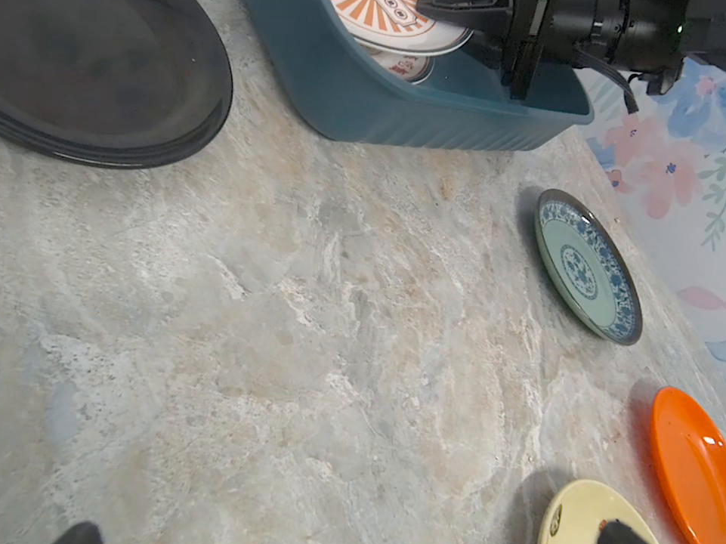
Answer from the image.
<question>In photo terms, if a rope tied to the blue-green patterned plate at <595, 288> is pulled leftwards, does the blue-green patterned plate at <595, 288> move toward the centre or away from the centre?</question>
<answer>toward the centre</answer>
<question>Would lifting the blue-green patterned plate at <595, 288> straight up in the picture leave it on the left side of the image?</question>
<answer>no</answer>
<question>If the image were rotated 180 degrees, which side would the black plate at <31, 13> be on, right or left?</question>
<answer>right</answer>
